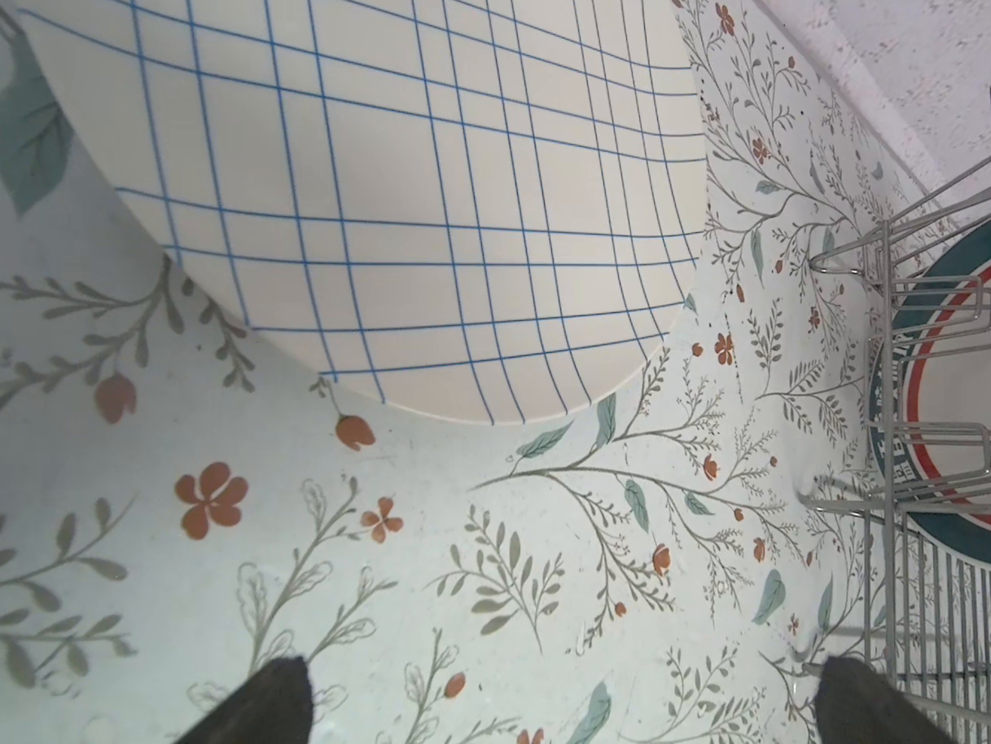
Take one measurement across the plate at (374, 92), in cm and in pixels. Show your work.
Real size ~ 23.5 cm
Opposite edges: (91, 156), (704, 156)
Apparent size = 704 - 91 = 613 px
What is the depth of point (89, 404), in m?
0.125
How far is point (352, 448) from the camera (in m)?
0.160
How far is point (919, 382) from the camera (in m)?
0.366
